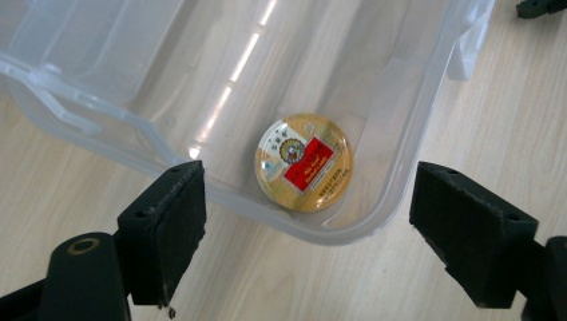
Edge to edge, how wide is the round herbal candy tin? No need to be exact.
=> 0.07m
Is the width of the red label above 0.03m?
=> no
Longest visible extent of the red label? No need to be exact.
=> 0.04m
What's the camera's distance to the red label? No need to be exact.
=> 0.21m
